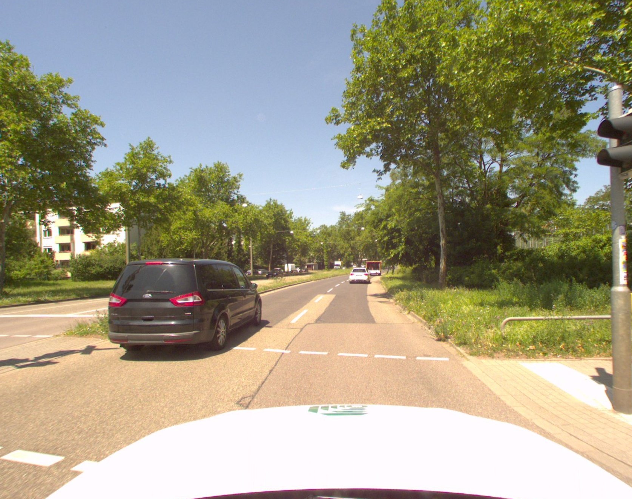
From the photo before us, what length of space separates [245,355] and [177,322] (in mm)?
1405

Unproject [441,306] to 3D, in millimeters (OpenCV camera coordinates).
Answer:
(3431, 1521, 9653)

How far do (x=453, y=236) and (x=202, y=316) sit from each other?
18.5m

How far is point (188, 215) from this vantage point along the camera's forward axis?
42.1 m

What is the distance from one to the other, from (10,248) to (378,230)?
35193mm

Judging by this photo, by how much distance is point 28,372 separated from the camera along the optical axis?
5.29 metres

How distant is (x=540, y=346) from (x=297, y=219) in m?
75.6

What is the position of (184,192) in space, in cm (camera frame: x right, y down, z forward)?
(-1149, -491, 3334)

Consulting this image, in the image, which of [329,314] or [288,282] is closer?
[329,314]

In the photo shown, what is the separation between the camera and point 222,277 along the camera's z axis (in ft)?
24.1

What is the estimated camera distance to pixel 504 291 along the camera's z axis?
1237cm

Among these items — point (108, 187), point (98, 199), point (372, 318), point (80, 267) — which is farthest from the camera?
point (80, 267)

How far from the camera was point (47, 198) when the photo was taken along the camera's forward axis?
25.5 meters

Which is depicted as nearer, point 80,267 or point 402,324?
point 402,324

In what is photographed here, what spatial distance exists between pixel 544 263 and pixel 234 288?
14.5 meters

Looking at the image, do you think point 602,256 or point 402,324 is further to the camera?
point 602,256

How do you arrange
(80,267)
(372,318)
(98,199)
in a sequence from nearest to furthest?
(372,318)
(98,199)
(80,267)

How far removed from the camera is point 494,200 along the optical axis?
924 inches

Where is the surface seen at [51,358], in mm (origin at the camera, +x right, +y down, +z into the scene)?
(-4360, 1787, 6206)

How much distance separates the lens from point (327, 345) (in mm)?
6688

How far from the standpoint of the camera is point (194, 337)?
18.2ft

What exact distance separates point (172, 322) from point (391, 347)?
365cm

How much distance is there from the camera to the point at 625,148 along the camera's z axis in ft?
10.6
